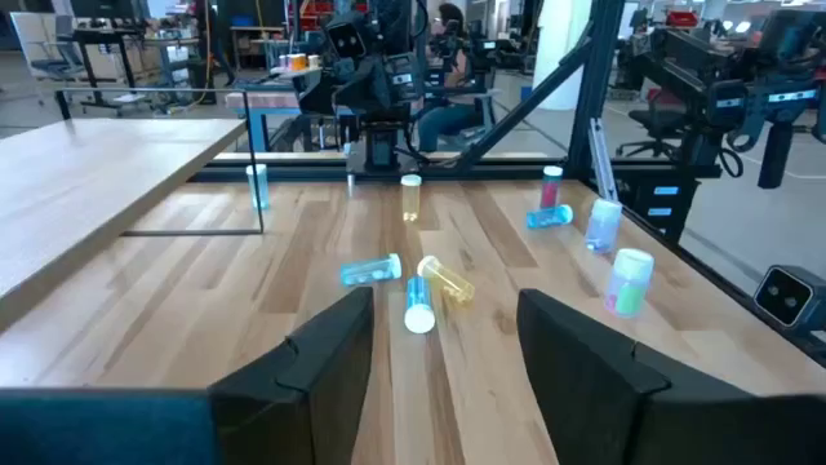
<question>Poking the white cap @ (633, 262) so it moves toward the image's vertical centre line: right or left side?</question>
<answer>Right.</answer>
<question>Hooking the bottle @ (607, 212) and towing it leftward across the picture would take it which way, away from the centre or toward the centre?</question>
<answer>Toward the centre.</answer>
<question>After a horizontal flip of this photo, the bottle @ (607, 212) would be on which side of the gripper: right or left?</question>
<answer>Left.</answer>
